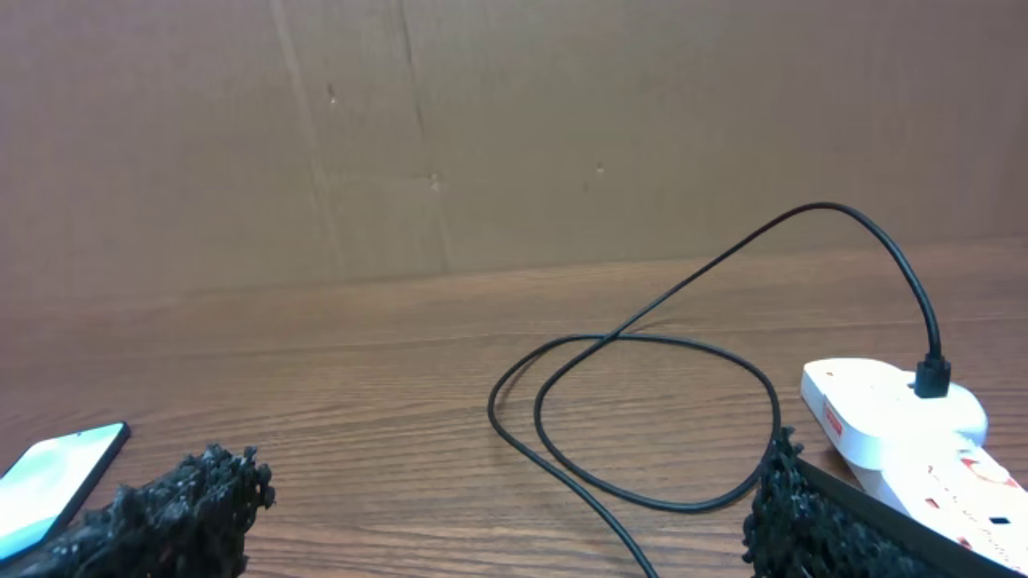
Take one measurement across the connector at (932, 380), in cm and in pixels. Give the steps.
True span: about 2.2 cm
Edge pixels: (932, 357), (932, 397)
Apparent span = 397 - 357 = 40 px
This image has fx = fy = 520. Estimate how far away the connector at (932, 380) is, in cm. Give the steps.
Depth = focal length * true span / apparent span = 520 * 2.2 / 40 = 28.6 cm
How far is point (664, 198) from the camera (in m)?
0.591
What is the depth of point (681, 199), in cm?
58.9
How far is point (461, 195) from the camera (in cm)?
61.8
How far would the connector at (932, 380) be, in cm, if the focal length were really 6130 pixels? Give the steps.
Depth = focal length * true span / apparent span = 6130 * 2.2 / 40 = 337.2 cm
